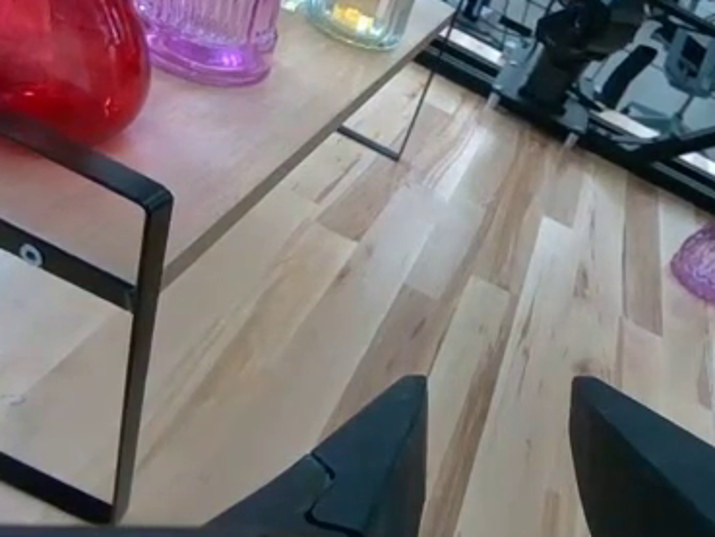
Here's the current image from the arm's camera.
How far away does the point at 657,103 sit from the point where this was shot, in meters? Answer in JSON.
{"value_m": 2.946}
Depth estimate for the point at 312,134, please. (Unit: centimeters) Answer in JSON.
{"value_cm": 29.7}
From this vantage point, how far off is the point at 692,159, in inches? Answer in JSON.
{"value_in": 30.8}
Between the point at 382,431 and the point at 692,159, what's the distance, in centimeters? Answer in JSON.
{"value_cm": 84.4}
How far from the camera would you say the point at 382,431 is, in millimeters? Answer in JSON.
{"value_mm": 81}
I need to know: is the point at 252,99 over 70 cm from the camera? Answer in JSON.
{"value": false}
